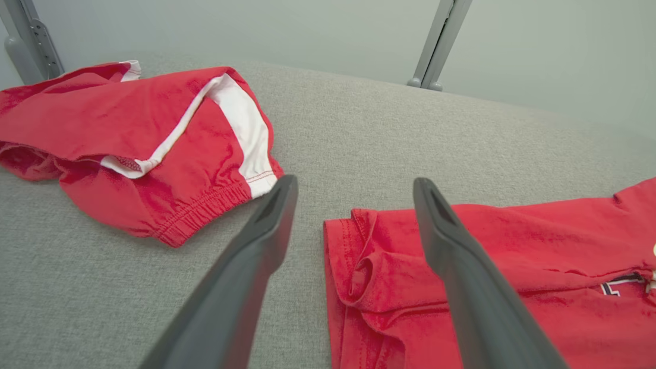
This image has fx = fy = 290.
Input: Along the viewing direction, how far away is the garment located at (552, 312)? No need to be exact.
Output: It's roughly 21cm from the lens.
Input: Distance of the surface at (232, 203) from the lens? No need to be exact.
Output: The depth is 21cm.
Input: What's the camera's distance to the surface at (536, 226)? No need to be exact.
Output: Close to 24cm.
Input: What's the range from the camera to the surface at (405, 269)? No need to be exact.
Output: Looks like 19cm.
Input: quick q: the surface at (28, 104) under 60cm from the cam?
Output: Yes
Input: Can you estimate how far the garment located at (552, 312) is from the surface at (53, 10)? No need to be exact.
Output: Looks like 109cm.
